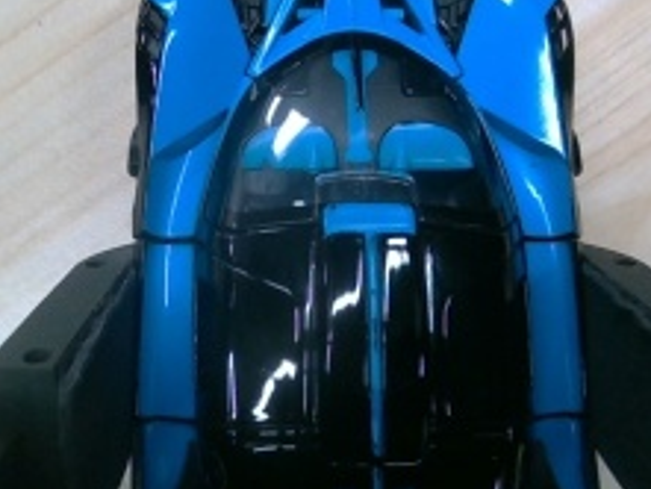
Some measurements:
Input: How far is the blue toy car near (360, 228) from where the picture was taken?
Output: 73 millimeters
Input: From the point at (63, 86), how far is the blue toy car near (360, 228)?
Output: 76 millimeters
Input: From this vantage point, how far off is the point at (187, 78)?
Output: 85 millimeters
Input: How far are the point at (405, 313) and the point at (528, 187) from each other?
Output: 26 millimeters
